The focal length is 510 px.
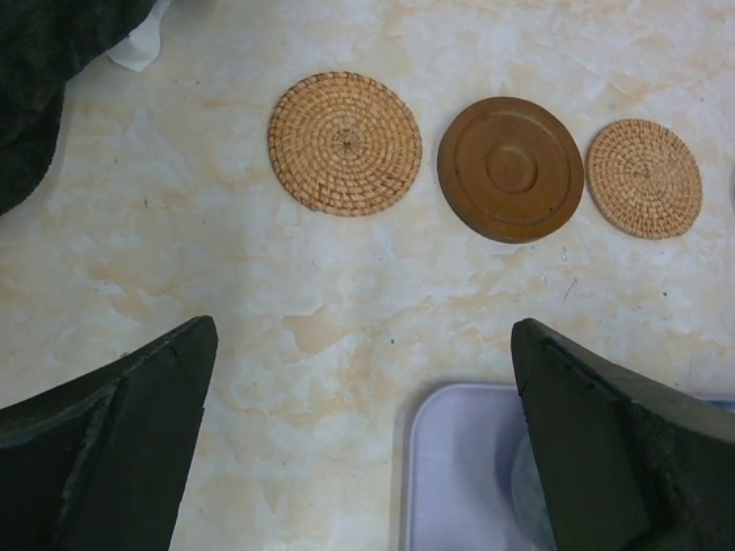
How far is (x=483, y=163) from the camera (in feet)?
1.194

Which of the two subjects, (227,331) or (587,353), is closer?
(587,353)

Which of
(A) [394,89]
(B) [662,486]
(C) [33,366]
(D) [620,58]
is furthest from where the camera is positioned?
(D) [620,58]

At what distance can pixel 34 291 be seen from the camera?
0.301 metres

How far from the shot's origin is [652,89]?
41.4 cm

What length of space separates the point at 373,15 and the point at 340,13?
25mm

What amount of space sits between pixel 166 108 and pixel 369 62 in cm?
14.7

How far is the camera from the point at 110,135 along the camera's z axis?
32.7 cm

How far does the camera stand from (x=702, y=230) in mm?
397

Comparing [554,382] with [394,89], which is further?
[394,89]

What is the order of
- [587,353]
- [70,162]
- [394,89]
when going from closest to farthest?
[587,353] → [70,162] → [394,89]

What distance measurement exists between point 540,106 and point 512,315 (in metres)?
0.157

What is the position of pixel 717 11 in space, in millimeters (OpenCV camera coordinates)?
(306, -232, 444)

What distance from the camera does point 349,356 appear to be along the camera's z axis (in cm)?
32.9

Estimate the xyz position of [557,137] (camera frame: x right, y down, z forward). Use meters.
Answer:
(0.140, -0.102, 0.376)

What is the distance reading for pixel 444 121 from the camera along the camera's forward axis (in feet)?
1.226

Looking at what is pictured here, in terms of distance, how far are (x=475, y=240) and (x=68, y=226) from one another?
0.265 m

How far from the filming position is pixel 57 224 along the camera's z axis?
1.019 feet

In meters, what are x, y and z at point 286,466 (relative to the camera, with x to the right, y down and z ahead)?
(-0.049, 0.115, 0.310)

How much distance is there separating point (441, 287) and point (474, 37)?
200 mm

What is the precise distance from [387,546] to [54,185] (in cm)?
30.3

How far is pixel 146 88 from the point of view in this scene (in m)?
0.337
